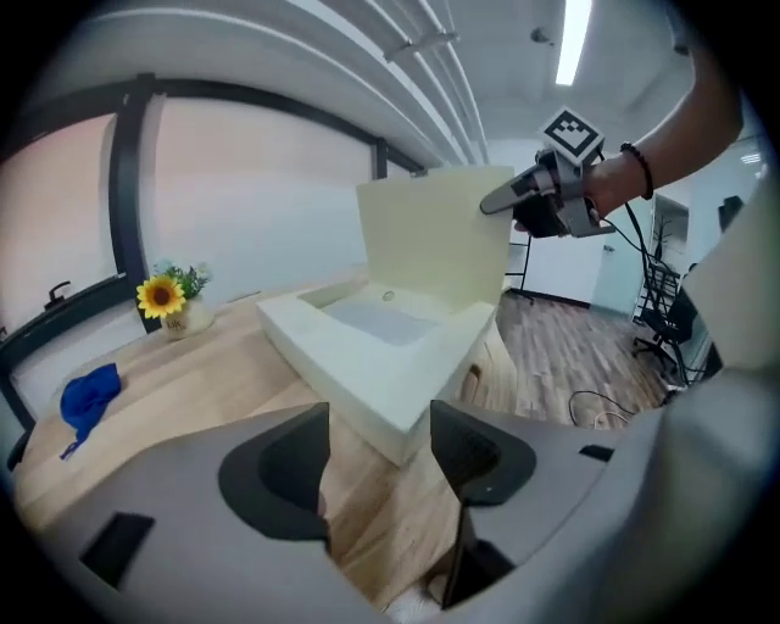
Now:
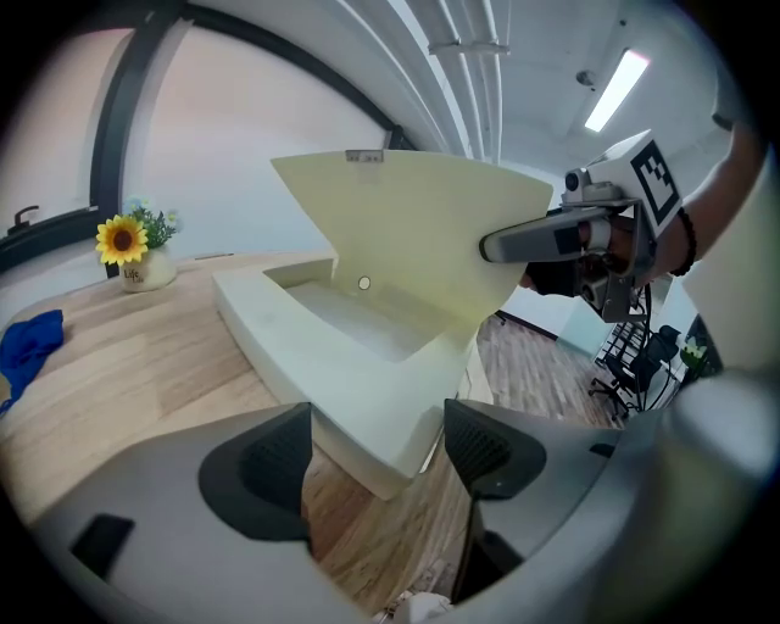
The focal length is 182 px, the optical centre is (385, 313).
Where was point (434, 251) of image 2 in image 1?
[430, 249]
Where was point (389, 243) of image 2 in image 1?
[392, 252]
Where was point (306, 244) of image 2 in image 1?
[323, 269]
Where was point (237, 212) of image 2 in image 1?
[253, 254]
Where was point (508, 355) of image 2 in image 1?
[543, 334]
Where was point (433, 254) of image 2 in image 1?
[430, 252]
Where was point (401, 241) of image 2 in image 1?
[401, 248]
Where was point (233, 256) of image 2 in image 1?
[260, 293]
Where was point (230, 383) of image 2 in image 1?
[283, 392]
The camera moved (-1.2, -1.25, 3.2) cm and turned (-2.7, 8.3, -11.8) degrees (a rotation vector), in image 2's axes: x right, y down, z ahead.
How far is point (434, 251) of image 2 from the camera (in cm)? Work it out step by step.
In image 1: (430, 249)
Lens distortion: small
Without the rotation = (430, 249) rotated by (2.7, -8.3, 11.8) degrees = (416, 249)
Shift in x = 416 - 434 = -18 px
Pixels from centre = 416 - 385 = 31 px
Depth = (focal length · move right - pixels from centre · move ahead) / shift = (182 · (-1.2) - 31 · 3.2) / (-18) = (-218.4 - 99.2) / (-18) = -317.6 / (-18) = 17.6 cm
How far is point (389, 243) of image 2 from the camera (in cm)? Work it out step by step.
In image 1: (392, 252)
Lens distortion: small
Without the rotation = (392, 252) rotated by (2.7, -8.3, 11.8) degrees = (379, 242)
Shift in x = 379 - 389 = -10 px
Pixels from centre = 379 - 385 = -6 px
Depth = (focal length · move right - pixels from centre · move ahead) / shift = (182 · (-1.2) - (-6) · 3.2) / (-10) = (-218.4 - (-19.2)) / (-10) = -199.2 / (-10) = 19.9 cm
